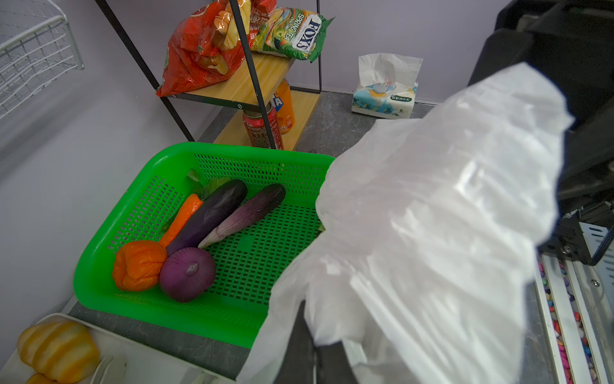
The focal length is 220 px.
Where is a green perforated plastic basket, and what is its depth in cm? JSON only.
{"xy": [166, 309], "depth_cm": 26.3}
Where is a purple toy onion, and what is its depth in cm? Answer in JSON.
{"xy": [188, 274], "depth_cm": 31.0}
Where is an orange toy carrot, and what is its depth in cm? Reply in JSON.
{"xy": [181, 216], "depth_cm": 38.9}
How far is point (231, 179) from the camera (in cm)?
42.9
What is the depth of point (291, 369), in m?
0.058
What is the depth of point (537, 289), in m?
0.328
